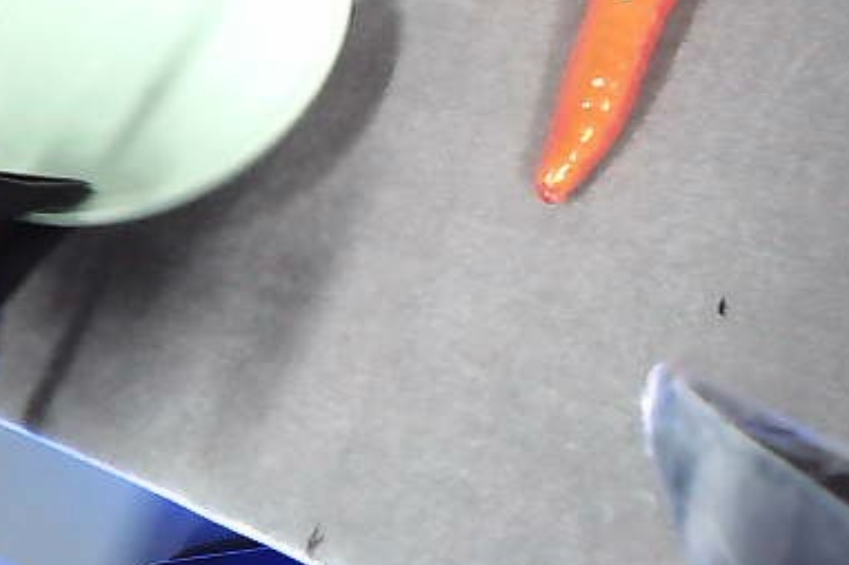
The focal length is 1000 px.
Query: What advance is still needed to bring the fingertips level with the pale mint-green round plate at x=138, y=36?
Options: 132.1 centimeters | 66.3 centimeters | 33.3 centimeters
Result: 33.3 centimeters
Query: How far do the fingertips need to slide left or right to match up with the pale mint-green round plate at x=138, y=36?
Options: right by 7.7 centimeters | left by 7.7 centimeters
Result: left by 7.7 centimeters
